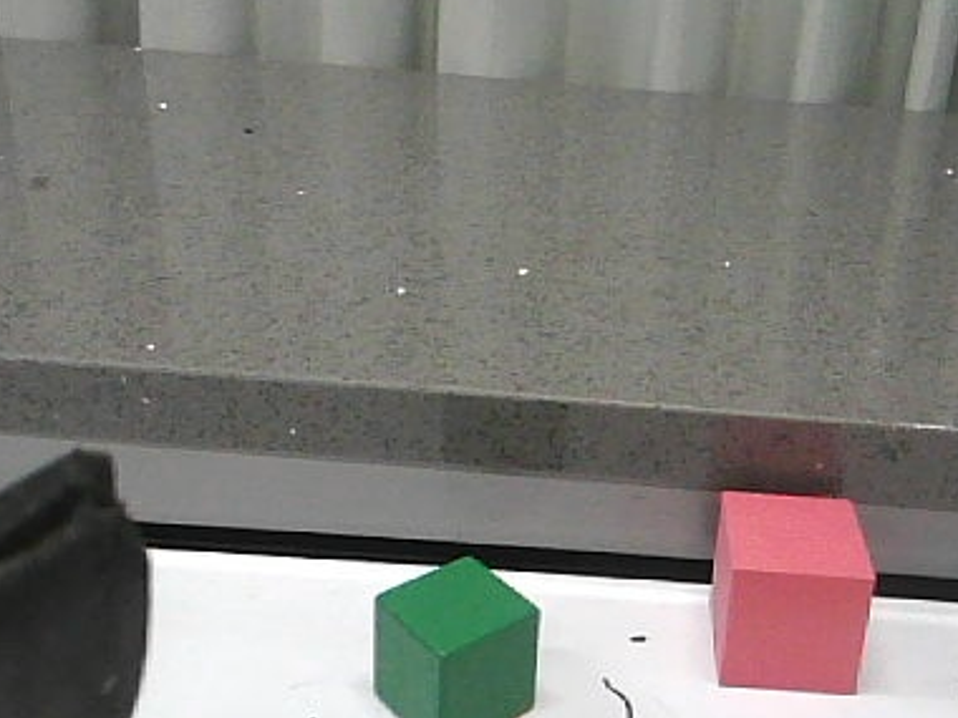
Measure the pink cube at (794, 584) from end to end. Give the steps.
Physical size ≈ 8.1 cm
Opposite edges: (787, 689), (800, 498)
Apparent size = √((800 - 787)² + (689 - 498)²) = 191 px
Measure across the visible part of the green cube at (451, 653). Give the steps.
Physical size ≈ 7.5 cm
Opposite edges: (377, 694), (536, 607)
Apparent size = √((536 - 377)² + (694 - 607)²) = 181 px
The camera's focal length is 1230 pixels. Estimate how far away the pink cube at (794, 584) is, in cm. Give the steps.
Depth = focal length × physical size / apparent size = 1230 × 8.1 / 191 = 52.2 cm
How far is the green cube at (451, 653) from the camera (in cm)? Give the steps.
Depth = focal length × physical size / apparent size = 1230 × 7.5 / 181 = 51.0 cm
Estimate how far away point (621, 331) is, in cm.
63.5
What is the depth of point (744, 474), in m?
0.574
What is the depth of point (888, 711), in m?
0.524
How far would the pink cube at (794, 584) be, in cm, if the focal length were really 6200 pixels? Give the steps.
Depth = focal length × physical size / apparent size = 6200 × 8.1 / 191 = 262.9 cm
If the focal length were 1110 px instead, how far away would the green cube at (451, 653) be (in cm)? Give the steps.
Depth = focal length × physical size / apparent size = 1110 × 7.5 / 181 = 46.0 cm
